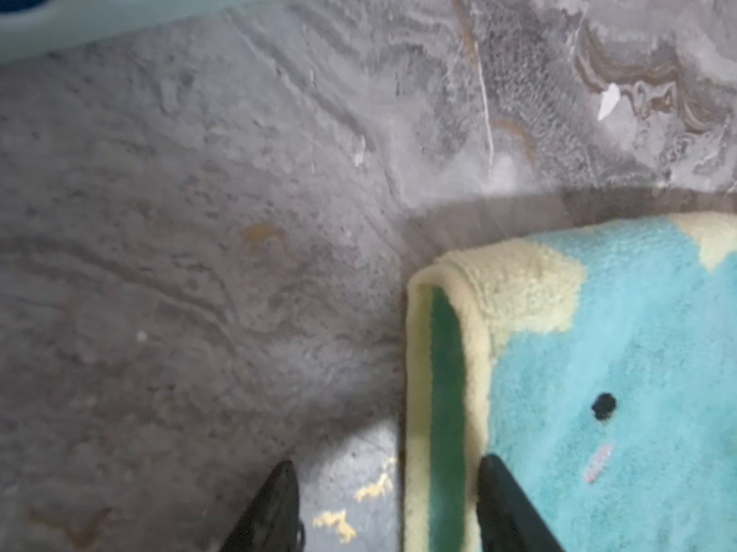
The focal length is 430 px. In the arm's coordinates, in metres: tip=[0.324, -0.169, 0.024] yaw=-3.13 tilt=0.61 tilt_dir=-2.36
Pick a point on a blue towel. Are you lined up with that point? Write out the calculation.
Blue towel: at (650, 358)
Spot straight below the gripper: (360, 454)
Error right in the picture ~ 0.097 m
Error up in the picture ~ 0.012 m
Picture right, in the arm's axes = (cos(yaw), sin(yaw)) = (cos(-3.13), sin(-3.13)) = (-1.000, -0.012)
Picture up, in the arm's axes = (-sin(yaw), cos(yaw)) = (0.012, -1.000)
Move = error right * picture right + error up * picture up = 0.097 * (-1.000, -0.012) + 0.012 * (0.012, -1.000) = (-0.097, -0.013) m
New position = tip + move = (0.324, -0.169) + (-0.097, -0.013) = (0.227, -0.182) m
Length of the move = sqrt((-0.097)**2 + (-0.013)**2) = 0.098 m
Lined up (within 0.02 m)? 0.098 >= 0.02, so no
